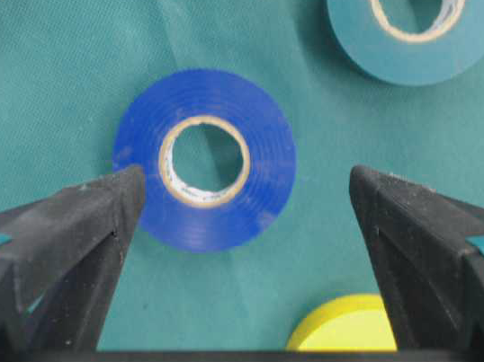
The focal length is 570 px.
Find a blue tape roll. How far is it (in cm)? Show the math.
Position in the image: (219, 96)
Edge pixels: (168, 77), (245, 241)
Span in the image = sqrt((245 - 168)^2 + (241 - 77)^2) = 181 px
Actual span ≈ 7.4 cm
Depth = focal length * actual span / span in the image = 570 * 7.4 / 181 = 23.3 cm
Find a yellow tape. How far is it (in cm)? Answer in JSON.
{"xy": [352, 323], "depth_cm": 23.9}
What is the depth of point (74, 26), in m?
0.24
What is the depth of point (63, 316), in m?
0.13
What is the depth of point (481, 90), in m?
0.25
